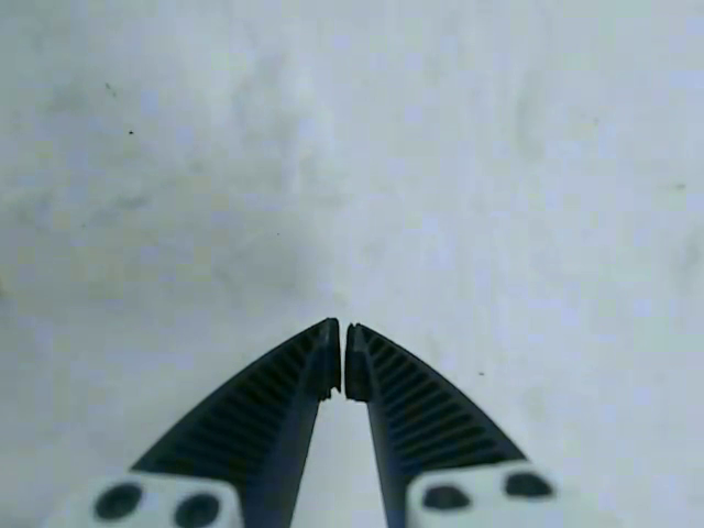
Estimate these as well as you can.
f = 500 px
Where along the depth axis is point [297, 40], counting from the camera? A rough figure will do. Tell me briefly.
Answer: Somewhere near 13 centimetres.
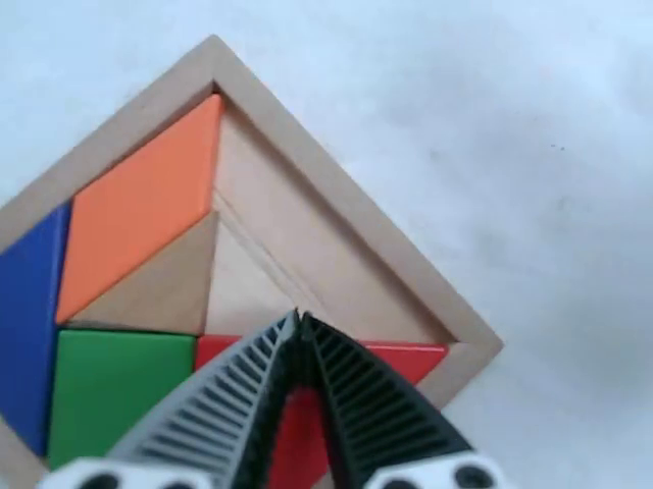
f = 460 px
Where along the depth axis is point [162, 463], counting from the camera? A rough figure will do. Tell me briefly.
Answer: Somewhere near 8 centimetres.
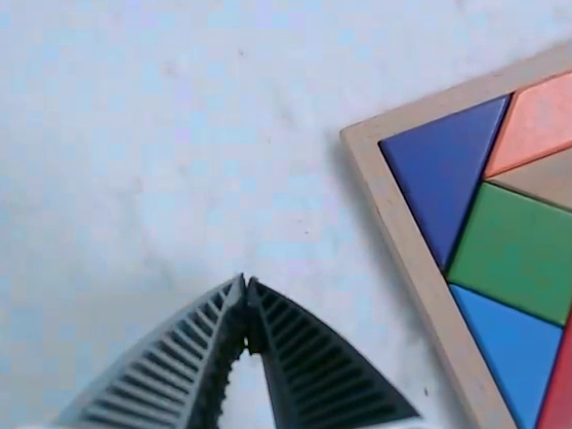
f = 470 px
Where along the depth axis is point [528, 98], counting from the camera? A rough figure will do. Tell me briefly.
Answer: Somewhere near 16 centimetres.
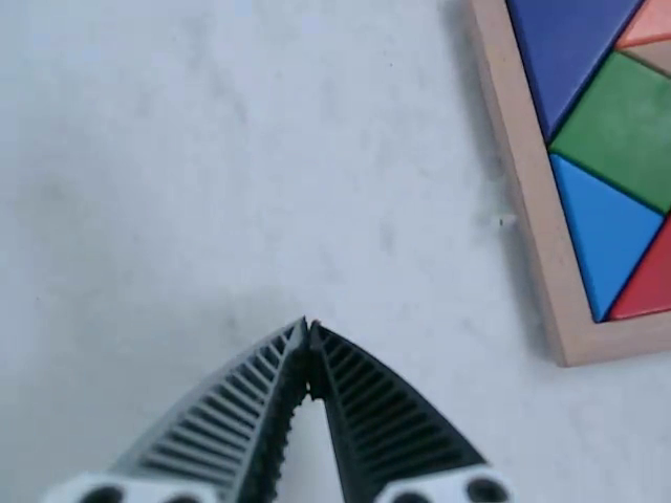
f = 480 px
Where along the depth axis is point [340, 80], counting from the camera? A rough figure will do. Tell me briefly.
Answer: Somewhere near 16 centimetres.
